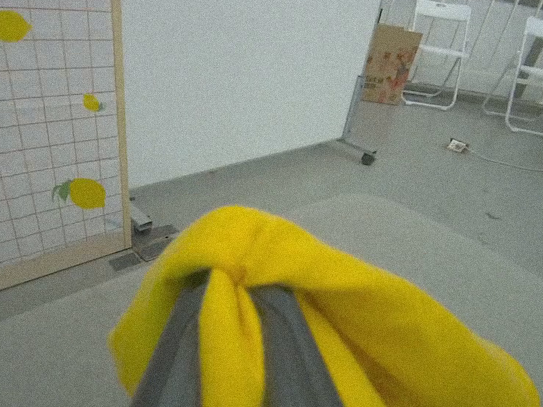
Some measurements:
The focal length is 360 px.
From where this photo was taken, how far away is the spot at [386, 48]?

The spot at [386, 48] appears at a camera distance of 274 centimeters.

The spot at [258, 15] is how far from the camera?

From the viewpoint of this photo, the spot at [258, 15] is 115 centimeters away.

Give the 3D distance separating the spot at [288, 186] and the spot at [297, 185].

Going straight from the spot at [288, 186] to the spot at [297, 185] covers 4 centimeters.

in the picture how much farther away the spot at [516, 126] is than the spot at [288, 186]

Along the viewing axis, the spot at [516, 126] lies beyond the spot at [288, 186] by 133 centimeters.

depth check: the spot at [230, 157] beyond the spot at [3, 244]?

yes

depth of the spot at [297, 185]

The range from the camera to the spot at [297, 185] is 151 centimeters.

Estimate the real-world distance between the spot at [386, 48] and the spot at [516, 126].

As the crow flies, the spot at [386, 48] to the spot at [516, 126] is 111 centimeters.

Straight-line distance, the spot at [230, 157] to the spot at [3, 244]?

A string stretched from the spot at [230, 157] to the spot at [3, 244] would measure 83 centimeters.

